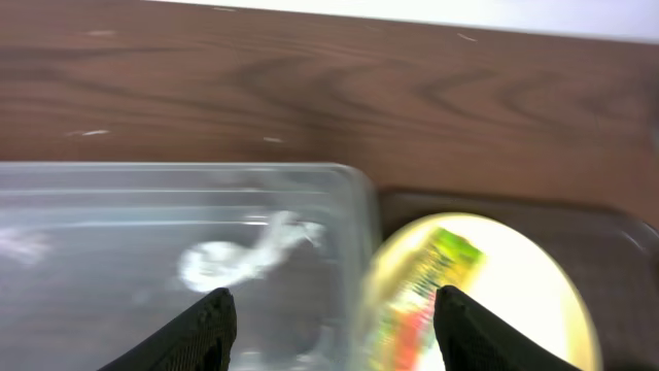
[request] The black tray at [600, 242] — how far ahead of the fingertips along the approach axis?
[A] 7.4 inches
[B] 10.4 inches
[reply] [A]
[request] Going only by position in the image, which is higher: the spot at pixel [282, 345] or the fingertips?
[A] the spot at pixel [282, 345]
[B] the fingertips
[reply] [B]
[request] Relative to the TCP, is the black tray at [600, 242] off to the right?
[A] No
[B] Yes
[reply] [B]
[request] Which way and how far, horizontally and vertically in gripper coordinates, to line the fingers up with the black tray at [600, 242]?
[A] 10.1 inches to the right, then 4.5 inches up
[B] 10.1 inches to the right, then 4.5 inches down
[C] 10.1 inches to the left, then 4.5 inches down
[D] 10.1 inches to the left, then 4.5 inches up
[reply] [B]
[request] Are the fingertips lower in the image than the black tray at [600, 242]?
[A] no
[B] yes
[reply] [B]
